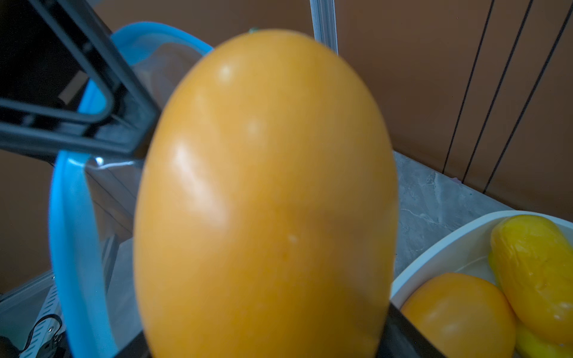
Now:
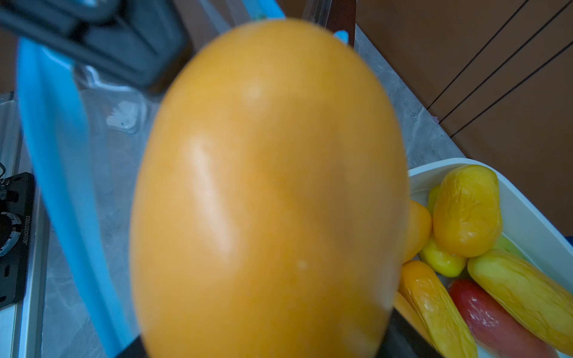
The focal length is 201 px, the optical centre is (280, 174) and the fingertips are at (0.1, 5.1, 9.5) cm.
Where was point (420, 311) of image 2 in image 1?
out of view
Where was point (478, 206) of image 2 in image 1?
[548, 264]
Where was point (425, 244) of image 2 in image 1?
[517, 335]
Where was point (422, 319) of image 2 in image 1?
out of view
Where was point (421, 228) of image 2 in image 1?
[496, 312]
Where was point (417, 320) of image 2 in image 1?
out of view
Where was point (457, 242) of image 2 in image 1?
[553, 321]
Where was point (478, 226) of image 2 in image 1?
[565, 291]
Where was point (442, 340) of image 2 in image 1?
out of view
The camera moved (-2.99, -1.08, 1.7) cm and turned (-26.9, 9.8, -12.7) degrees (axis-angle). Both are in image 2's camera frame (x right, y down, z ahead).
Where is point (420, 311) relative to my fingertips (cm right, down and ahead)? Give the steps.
Same point in image 1: out of view, so can't triangulate
Estimated depth ≈ 23.6 cm
Right of the camera ≈ 16.5 cm
Down from the camera ≈ 15.0 cm
From the fingertips = (right, down, depth) − fingertips = (16.5, 15.0, 23.6) − (0.1, 5.1, 9.5) = (16.4, 9.9, 14.1) cm
If I closed now, would that point be between the fingertips? no
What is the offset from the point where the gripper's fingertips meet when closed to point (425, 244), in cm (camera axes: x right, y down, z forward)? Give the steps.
Same point in image 1: (517, 335)
Lens distortion: small, but non-square pixels can throw off triangulation
Estimated depth ≈ 27.0 cm
Right of the camera ≈ 19.6 cm
Down from the camera ≈ 8.8 cm
From the fingertips = (right, down, depth) − fingertips = (19.6, 8.8, 27.0) − (0.1, 5.1, 9.5) = (19.5, 3.7, 17.5) cm
If I closed now, would that point be between the fingertips? no
